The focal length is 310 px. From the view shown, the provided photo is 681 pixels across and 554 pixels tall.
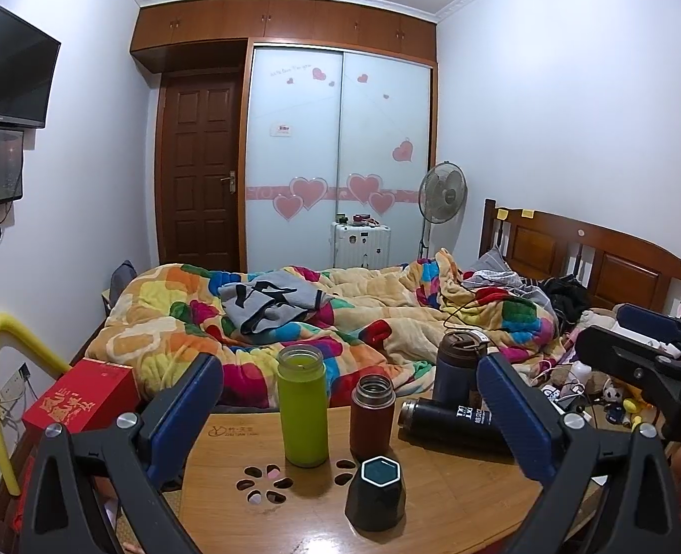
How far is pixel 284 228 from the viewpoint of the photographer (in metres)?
2.33

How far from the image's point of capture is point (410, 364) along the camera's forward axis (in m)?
0.80

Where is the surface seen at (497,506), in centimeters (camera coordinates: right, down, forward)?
(20.6, 31.2, 28.6)

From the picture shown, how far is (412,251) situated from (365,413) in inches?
91.55

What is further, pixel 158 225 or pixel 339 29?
pixel 158 225

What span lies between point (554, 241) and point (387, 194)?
1.43 m

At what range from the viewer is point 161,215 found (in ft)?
8.41

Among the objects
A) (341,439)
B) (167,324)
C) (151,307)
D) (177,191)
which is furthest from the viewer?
(177,191)

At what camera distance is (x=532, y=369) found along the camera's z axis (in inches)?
31.68

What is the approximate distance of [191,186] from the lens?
100.59 inches

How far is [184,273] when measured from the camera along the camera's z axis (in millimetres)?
1117

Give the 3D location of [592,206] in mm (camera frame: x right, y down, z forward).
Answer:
(1156, -317, 1036)

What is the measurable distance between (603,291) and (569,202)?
471mm

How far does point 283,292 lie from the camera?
1.03 metres

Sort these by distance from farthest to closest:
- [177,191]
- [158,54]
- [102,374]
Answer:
[177,191] > [158,54] > [102,374]

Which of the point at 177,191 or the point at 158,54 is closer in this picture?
the point at 158,54

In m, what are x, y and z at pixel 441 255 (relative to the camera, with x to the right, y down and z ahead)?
(0.414, -0.088, 1.220)

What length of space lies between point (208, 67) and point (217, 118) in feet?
1.79

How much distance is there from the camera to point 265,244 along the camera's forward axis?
2.33 m

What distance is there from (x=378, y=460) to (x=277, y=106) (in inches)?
91.52

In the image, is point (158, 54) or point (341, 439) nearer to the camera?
point (341, 439)

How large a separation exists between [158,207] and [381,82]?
2305mm

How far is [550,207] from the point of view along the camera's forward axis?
51.24 inches
